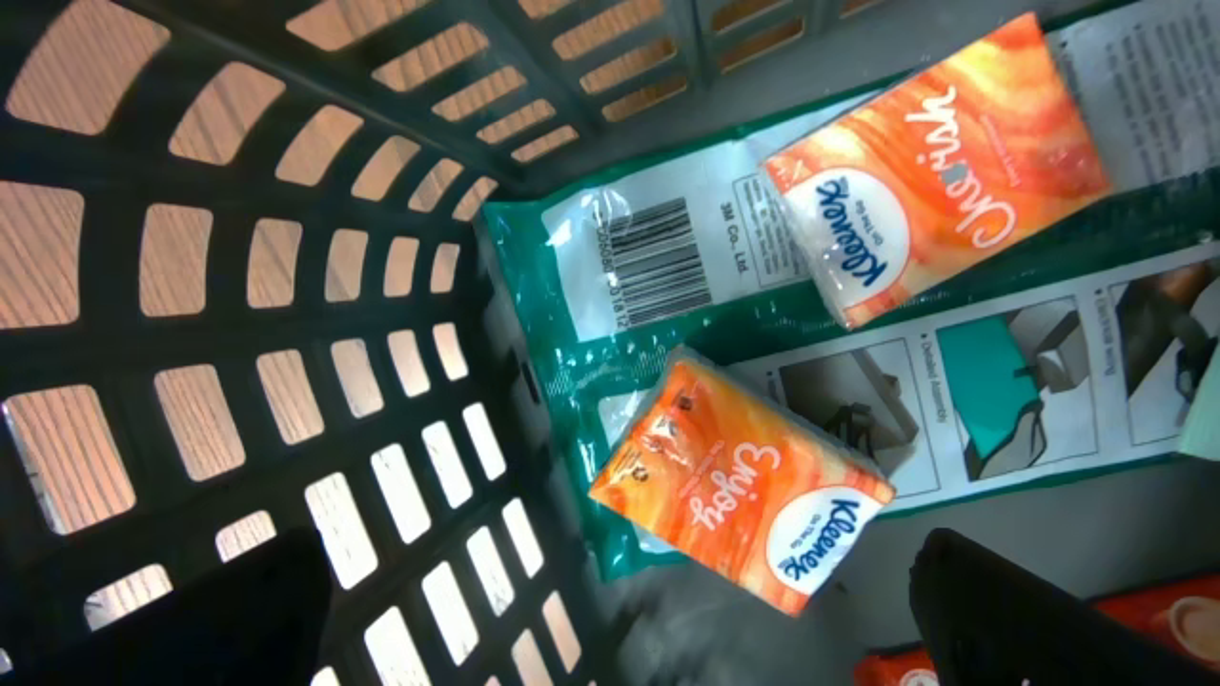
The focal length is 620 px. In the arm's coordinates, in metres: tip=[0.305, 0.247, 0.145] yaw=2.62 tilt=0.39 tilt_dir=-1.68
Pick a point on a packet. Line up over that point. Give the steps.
Packet: at (727, 475)
Spot straight below the gripper: (659, 431)
Gap right in the image ≈ 0.020 m
Gap up in the image ≈ -0.012 m
Image right, in the arm's axes = (cos(yaw), sin(yaw)) = (cos(2.62), sin(2.62)) = (-0.867, 0.498)
Image up, in the arm's axes = (-sin(yaw), cos(yaw)) = (-0.498, -0.867)
Move = gap right × image right + gap up × image up = 0.020 × (-0.867, 0.498) + (-0.012) × (-0.498, -0.867) = (-0.011, 0.020) m
Target = tip + move = (0.305, 0.247) + (-0.011, 0.020) = (0.294, 0.267) m
Length of the move = √((-0.011)² + 0.020²) = 0.023 m
Lined up before moving (within 0.02 m)? 0.023 ≥ 0.02, so no
